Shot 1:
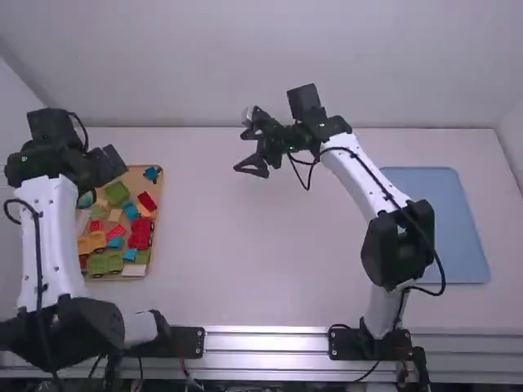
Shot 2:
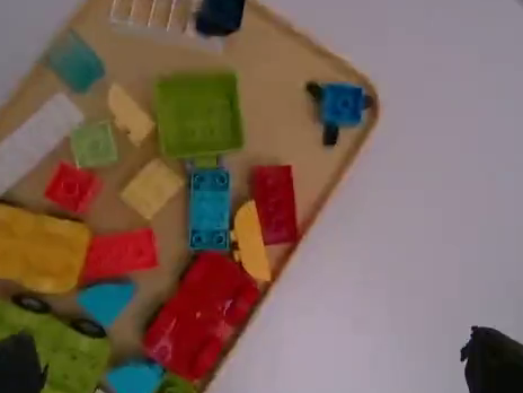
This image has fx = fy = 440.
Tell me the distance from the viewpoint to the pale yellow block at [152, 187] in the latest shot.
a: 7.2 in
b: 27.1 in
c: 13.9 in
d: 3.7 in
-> c: 13.9 in
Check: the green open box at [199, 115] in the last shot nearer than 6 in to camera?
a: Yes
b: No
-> b: No
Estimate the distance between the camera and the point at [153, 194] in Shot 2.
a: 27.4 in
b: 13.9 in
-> b: 13.9 in
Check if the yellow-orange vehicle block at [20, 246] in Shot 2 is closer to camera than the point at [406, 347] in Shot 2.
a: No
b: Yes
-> b: Yes
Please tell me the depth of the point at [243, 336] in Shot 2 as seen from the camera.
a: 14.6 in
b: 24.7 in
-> a: 14.6 in
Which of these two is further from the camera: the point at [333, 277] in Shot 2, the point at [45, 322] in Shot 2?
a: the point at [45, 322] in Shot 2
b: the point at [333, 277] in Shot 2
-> b: the point at [333, 277] in Shot 2
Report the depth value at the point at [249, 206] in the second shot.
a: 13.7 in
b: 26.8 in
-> a: 13.7 in
